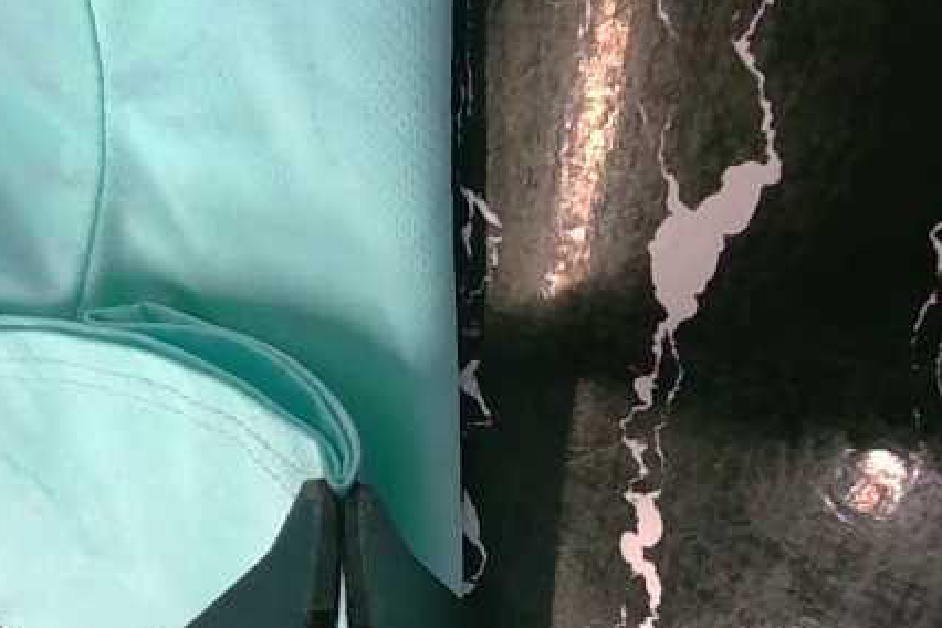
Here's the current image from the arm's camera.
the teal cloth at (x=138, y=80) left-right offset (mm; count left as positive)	41
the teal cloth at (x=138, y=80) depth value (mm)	176
